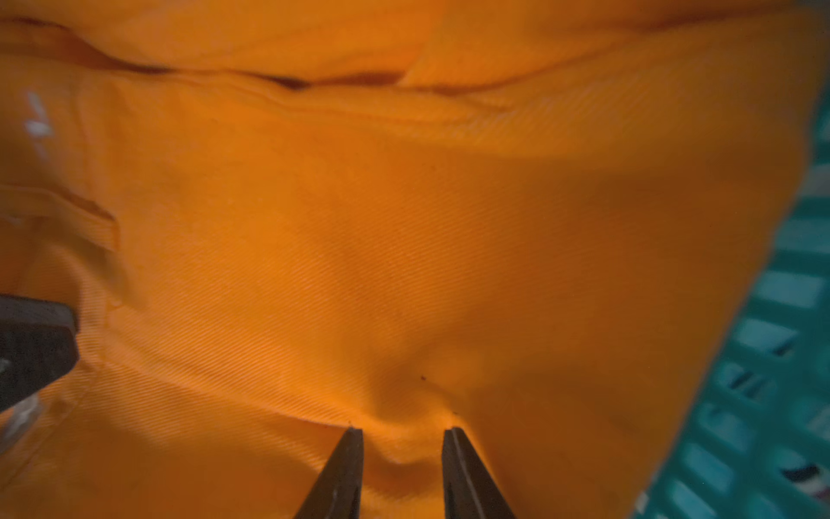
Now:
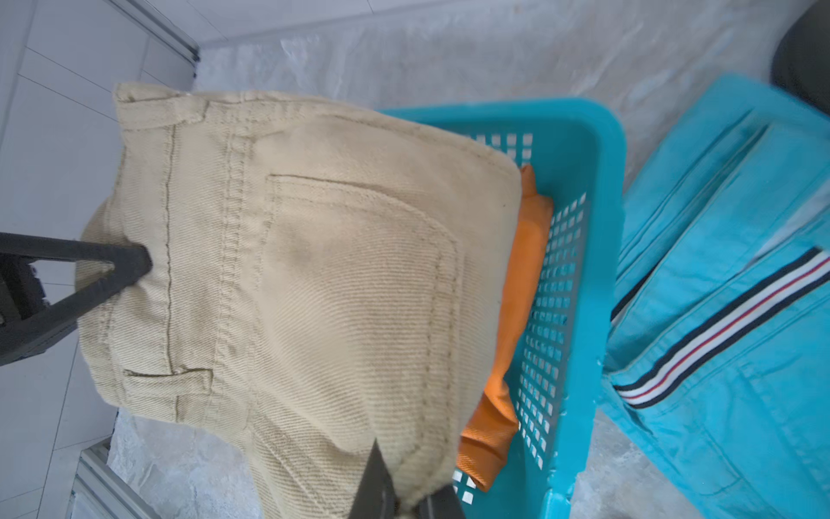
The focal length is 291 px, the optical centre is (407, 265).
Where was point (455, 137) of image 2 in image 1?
moved
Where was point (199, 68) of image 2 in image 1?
out of view
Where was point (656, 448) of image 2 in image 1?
out of view
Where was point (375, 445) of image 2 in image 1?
moved
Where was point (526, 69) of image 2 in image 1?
out of view
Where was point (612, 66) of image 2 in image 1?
out of view
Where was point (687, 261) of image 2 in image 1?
out of view
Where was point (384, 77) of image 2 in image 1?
out of view
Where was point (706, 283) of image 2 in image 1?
out of view
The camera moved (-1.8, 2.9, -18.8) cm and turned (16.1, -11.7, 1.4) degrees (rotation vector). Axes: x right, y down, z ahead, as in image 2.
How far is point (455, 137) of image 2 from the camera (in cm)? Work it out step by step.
Same point in image 1: it moved, so can't triangulate
Depth ≈ 12.1 cm
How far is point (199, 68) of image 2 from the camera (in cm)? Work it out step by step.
Same point in image 1: out of view, so can't triangulate
Depth ≈ 53.5 cm
